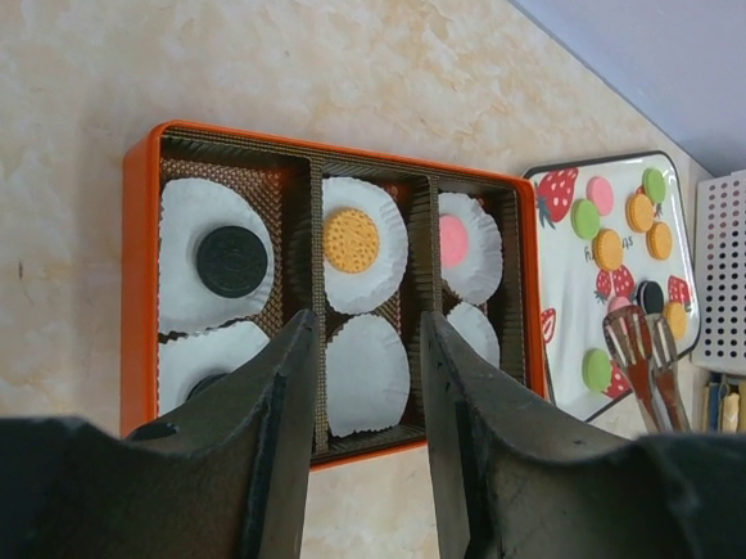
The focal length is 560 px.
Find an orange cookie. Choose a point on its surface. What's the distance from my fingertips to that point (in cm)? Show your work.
Where the fingertips would meet: pixel (368, 323), depth ≈ 14.9 cm
Orange cookie: pixel (349, 237), depth ≈ 40.9 cm
Forward = object depth − fingertip depth = 40.9 − 14.9 = 26.0 cm
Right of the fingertips ≈ -1.4 cm
Down from the fingertips ≈ -2.9 cm
Total distance = √(forward² + right² + down²) = √(26.0² + (-1.4)² + (-2.9)²) = 26.2 cm
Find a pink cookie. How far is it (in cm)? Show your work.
Location: (452, 228)
Edges: (453, 216), (453, 266)
Apparent size = 266 − 216 = 50 px
Real size ≈ 4.3 cm
Distance = focal length × real size ÷ apparent size = 560 × 4.3 ÷ 50 = 48.2 cm
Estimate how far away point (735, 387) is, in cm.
74.6
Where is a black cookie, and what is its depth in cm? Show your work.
Location: (233, 260)
Edges: (195, 262), (266, 262)
Apparent size = 266 − 195 = 71 px
Real size ≈ 4.5 cm
Distance = focal length × real size ÷ apparent size = 560 × 4.5 ÷ 71 = 35.5 cm
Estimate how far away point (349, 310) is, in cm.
41.1
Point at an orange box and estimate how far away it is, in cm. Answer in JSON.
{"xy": [188, 148], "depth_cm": 32.8}
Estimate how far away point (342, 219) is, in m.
0.41
